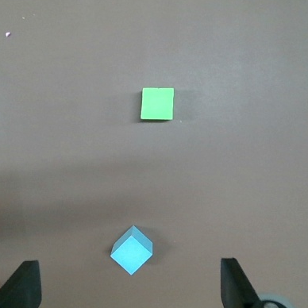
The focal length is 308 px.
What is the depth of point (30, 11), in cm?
61.4
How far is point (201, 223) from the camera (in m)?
0.66
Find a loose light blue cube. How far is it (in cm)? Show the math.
Pixel: (131, 251)
Opposite edges: (118, 263), (145, 236)
Apparent size = √((145 - 118)² + (263 - 236)²) = 38 px
Real size ≈ 7.5 cm
Distance from the camera = focal length × real size / apparent size = 308 × 7.5 / 38 = 60.8 cm
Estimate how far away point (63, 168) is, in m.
0.65
